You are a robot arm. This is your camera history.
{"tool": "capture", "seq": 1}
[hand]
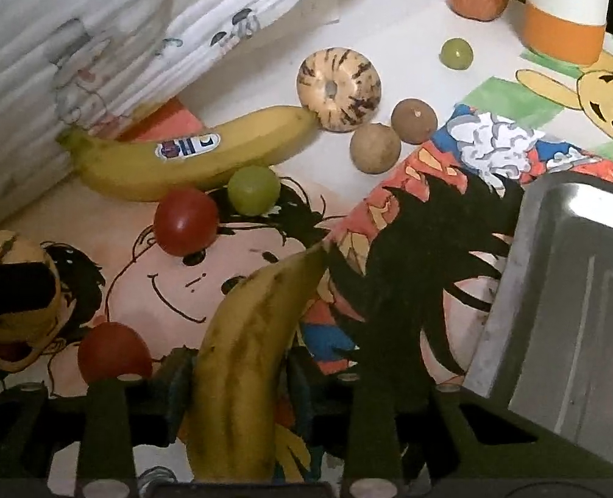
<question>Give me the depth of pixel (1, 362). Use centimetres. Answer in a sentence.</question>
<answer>Pixel (1, 362) sits 17.5 cm from the camera.</answer>
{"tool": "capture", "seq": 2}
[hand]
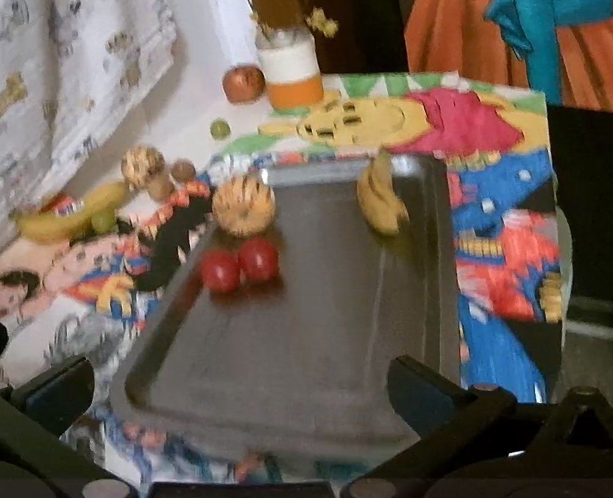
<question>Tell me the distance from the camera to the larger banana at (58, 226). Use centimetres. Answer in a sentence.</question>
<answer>Relative to the camera, the larger banana at (58, 226) sits at a depth of 42.4 cm.</answer>
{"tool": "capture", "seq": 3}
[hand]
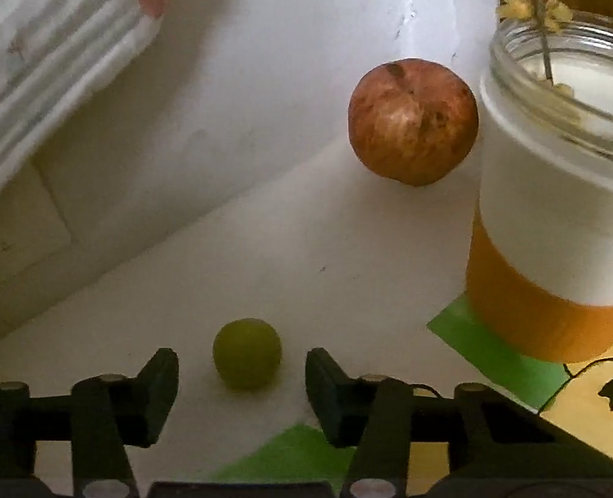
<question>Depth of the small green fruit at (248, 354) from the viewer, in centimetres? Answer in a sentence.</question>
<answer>Measured from the camera, the small green fruit at (248, 354) is 15.8 cm away.</answer>
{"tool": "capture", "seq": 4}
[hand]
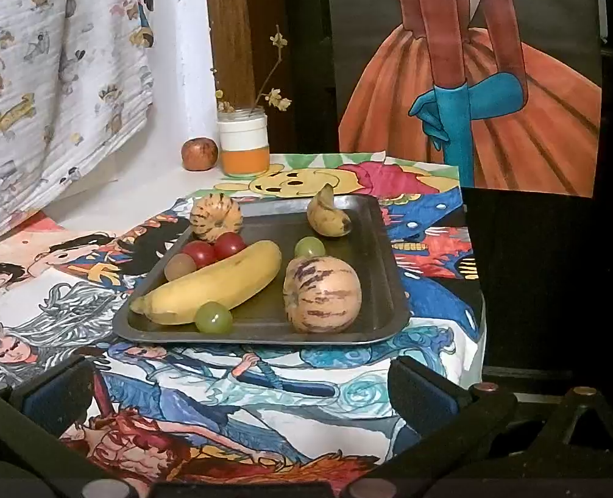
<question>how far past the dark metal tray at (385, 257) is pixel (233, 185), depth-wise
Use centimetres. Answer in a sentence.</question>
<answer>Depth-wise, pixel (233, 185) exceeds the dark metal tray at (385, 257) by 32.3 cm.</answer>
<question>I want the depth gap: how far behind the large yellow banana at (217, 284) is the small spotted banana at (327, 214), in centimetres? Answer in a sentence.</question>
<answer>The difference in camera distance, the small spotted banana at (327, 214) minus the large yellow banana at (217, 284), is 12.1 cm.</answer>
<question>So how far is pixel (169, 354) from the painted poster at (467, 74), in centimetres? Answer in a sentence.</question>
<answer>The distance from pixel (169, 354) to the painted poster at (467, 74) is 85.1 cm.</answer>
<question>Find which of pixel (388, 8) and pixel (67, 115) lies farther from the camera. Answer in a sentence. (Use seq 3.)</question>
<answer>Of pixel (388, 8) and pixel (67, 115), the one farther from the camera is pixel (388, 8).</answer>
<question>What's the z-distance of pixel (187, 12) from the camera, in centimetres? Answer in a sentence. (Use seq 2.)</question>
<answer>The depth of pixel (187, 12) is 61.9 cm.</answer>
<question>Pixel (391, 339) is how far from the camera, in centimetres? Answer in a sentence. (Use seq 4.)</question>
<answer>Along the camera's viewing axis, pixel (391, 339) is 28.9 cm out.</answer>
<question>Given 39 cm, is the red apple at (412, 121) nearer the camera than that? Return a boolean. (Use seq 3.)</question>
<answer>True</answer>
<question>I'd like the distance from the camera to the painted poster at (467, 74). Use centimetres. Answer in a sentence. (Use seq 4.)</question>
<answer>The camera is separated from the painted poster at (467, 74) by 87.2 cm.</answer>
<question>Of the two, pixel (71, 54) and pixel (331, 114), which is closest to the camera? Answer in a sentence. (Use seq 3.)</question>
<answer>Of pixel (71, 54) and pixel (331, 114), the lower depth value goes to pixel (71, 54).</answer>
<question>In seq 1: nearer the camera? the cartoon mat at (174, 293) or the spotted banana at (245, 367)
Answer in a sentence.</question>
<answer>Between the cartoon mat at (174, 293) and the spotted banana at (245, 367), the one closer to the camera is the spotted banana.</answer>
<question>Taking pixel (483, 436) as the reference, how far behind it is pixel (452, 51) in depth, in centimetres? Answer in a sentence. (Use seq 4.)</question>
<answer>How much farther pixel (452, 51) is than pixel (483, 436) from the camera: 79.6 cm.</answer>
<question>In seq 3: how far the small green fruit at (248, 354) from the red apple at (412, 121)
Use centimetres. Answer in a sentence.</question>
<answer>The small green fruit at (248, 354) and the red apple at (412, 121) are 12.6 cm apart.</answer>
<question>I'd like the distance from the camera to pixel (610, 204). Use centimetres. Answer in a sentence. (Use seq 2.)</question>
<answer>The scene depth at pixel (610, 204) is 80.2 cm.</answer>
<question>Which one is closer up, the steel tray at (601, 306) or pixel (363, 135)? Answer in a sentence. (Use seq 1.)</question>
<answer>Weighing the steel tray at (601, 306) against pixel (363, 135) for camera distance, the nearer is the steel tray at (601, 306).</answer>
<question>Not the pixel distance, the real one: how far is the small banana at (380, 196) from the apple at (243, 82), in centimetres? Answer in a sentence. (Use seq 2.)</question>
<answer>From the small banana at (380, 196) to the apple at (243, 82) it is 41.3 cm.</answer>
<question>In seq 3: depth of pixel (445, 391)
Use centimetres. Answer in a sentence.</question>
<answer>The camera sees pixel (445, 391) at a depth of 15.9 cm.</answer>
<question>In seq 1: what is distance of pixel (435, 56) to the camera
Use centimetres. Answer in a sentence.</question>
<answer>Pixel (435, 56) is at a depth of 35.0 cm.</answer>
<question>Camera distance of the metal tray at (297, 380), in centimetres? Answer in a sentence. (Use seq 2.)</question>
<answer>The range from the camera to the metal tray at (297, 380) is 26.4 cm.</answer>
